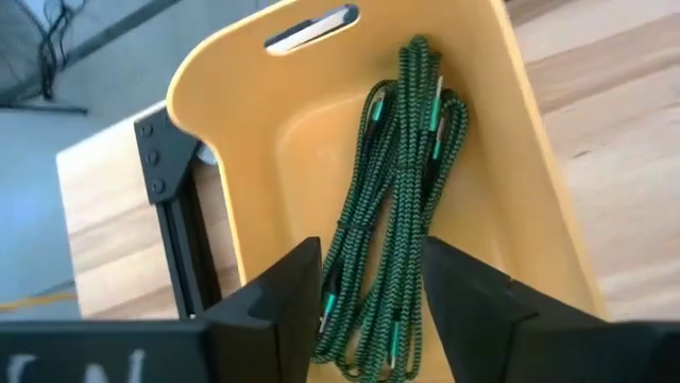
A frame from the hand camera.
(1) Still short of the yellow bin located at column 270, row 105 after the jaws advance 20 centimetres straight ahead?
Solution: no
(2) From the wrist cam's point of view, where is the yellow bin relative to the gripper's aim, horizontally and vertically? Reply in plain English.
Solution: Adjust 5.4 centimetres to the left and 3.5 centimetres up.
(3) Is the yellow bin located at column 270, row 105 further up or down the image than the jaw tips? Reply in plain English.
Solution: The yellow bin located at column 270, row 105 is further up in the image.
